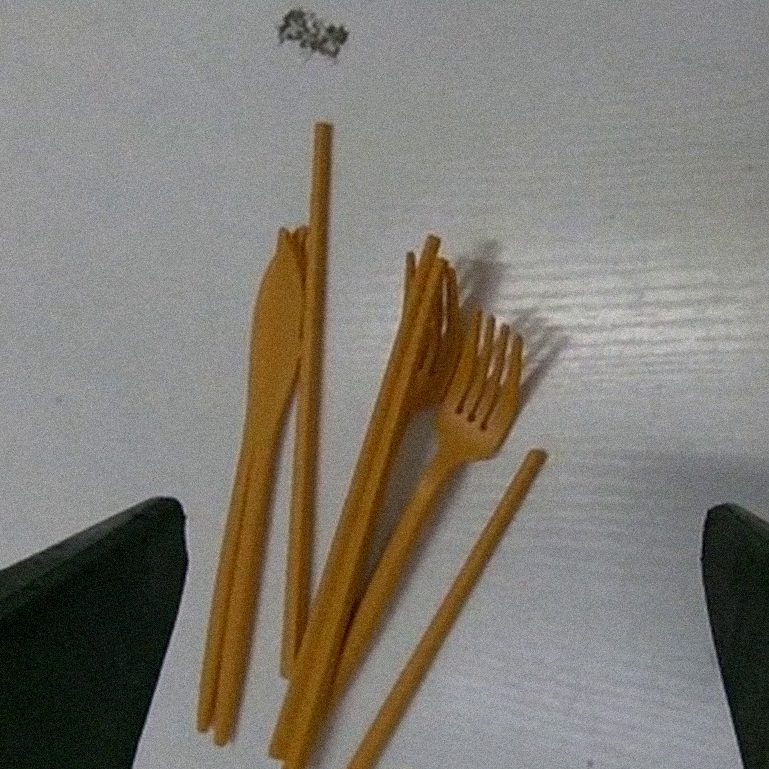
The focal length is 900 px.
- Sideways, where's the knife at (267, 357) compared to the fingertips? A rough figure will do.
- Left: 0.07m.
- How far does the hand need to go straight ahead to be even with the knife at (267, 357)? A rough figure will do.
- Approx. 0.13m.
